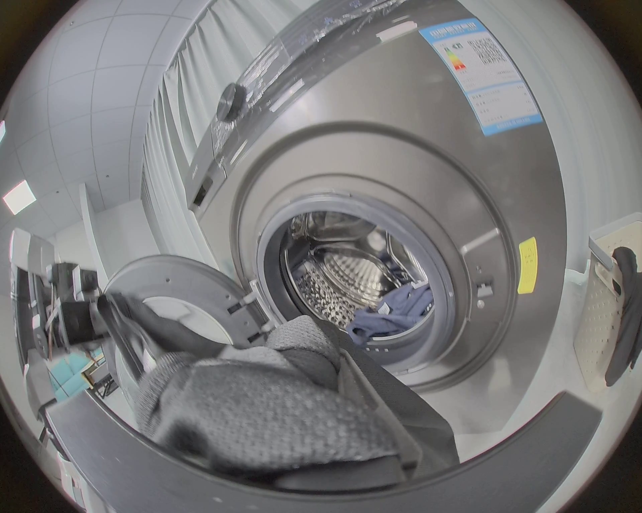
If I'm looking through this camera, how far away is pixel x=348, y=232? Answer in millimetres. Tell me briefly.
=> 519 mm from the camera.
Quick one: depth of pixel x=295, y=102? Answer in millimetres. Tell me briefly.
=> Its depth is about 152 mm.
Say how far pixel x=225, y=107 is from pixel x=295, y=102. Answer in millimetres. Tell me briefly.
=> The distance is about 120 mm.
